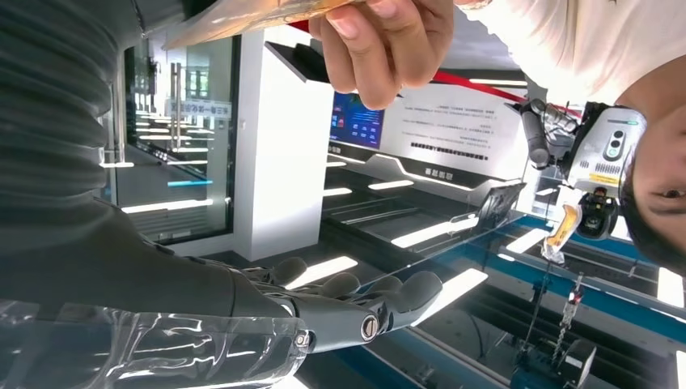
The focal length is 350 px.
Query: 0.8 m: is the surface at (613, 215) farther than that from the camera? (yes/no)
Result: Yes.
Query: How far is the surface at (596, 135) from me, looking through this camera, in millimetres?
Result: Maybe 1516 mm.
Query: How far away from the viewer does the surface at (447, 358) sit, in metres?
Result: About 2.201 m.
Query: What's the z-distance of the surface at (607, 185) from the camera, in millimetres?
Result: 1539 mm from the camera.
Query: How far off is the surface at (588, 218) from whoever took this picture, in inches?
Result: Its depth is about 66.3 in.
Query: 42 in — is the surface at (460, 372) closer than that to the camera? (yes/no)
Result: No.
